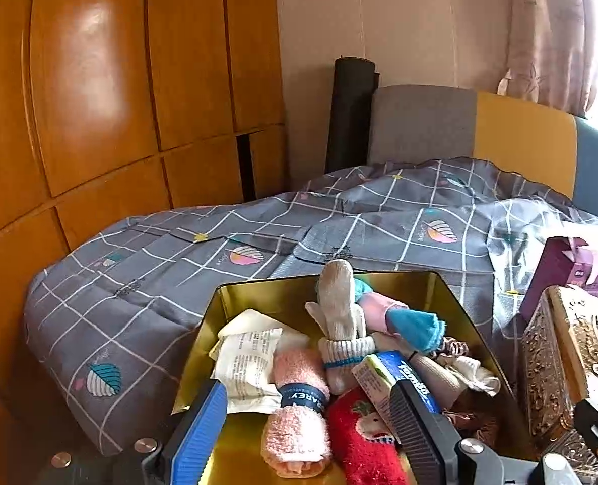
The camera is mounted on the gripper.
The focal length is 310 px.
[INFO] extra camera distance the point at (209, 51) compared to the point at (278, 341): 66.4 centimetres
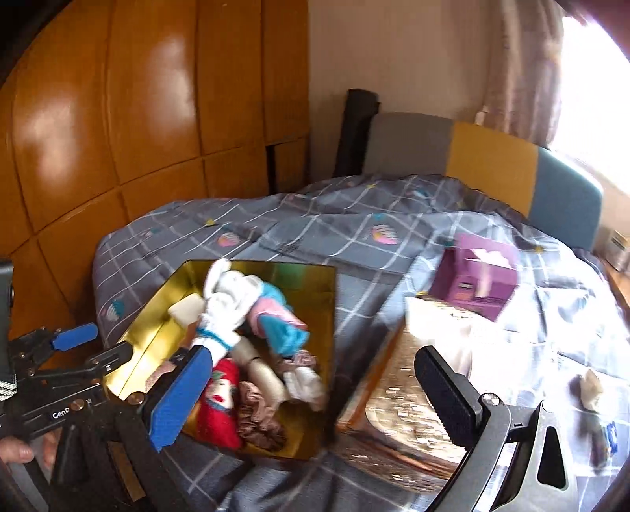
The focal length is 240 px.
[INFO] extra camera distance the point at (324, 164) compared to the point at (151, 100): 85.7 centimetres
